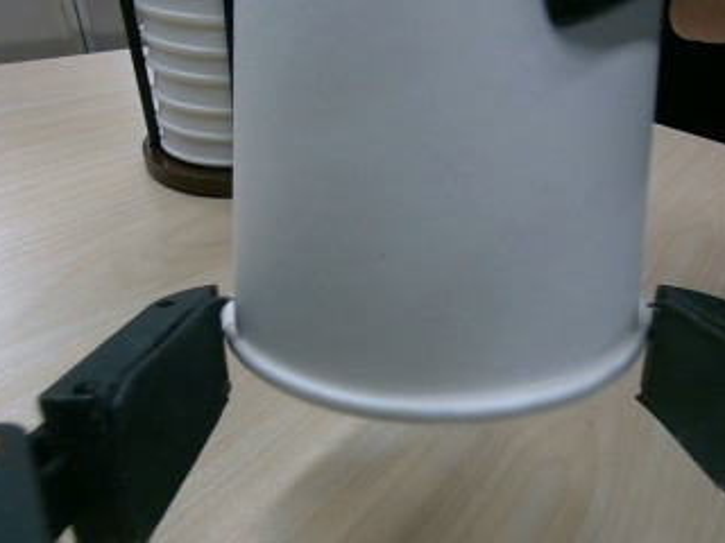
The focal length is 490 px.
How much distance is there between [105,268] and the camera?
0.230 m

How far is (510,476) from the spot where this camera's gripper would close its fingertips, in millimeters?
80

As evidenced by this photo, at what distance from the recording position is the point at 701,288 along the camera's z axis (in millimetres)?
241

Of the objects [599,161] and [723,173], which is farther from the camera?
[723,173]

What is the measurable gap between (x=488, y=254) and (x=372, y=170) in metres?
0.019

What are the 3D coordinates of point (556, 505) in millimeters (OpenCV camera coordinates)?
(61, 73, 149)

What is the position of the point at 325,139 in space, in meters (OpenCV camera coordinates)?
(-0.005, -0.017, 0.064)

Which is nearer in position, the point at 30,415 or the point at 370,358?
the point at 370,358

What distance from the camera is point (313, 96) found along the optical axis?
64 millimetres

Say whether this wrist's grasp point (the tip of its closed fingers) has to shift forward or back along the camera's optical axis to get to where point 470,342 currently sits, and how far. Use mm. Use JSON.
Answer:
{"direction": "back", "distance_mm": 45}

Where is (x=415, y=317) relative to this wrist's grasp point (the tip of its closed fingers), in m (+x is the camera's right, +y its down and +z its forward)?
(-0.010, -0.001, -0.045)

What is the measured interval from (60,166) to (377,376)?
0.304 meters

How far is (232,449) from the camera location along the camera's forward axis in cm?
16.1

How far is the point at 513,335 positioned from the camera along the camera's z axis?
0.224ft

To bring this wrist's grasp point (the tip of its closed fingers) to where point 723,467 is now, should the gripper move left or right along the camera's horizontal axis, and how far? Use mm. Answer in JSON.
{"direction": "right", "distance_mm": 36}

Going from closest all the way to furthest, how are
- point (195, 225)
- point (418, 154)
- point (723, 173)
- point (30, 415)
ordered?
1. point (418, 154)
2. point (30, 415)
3. point (195, 225)
4. point (723, 173)

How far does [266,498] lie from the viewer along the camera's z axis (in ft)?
0.486

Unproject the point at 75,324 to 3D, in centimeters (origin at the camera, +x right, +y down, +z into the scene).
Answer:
(-11.3, 2.1, 20.1)

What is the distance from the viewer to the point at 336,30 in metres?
0.059

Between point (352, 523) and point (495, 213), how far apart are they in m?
0.116

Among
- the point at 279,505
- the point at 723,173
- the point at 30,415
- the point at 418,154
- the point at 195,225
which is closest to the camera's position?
the point at 418,154

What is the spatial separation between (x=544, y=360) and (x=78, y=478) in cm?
6.4

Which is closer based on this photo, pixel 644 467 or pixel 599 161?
pixel 599 161

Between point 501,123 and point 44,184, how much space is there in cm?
30.1

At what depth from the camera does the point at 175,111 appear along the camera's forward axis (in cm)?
27.2

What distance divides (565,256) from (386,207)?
0.085ft

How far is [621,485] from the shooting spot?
0.509 ft
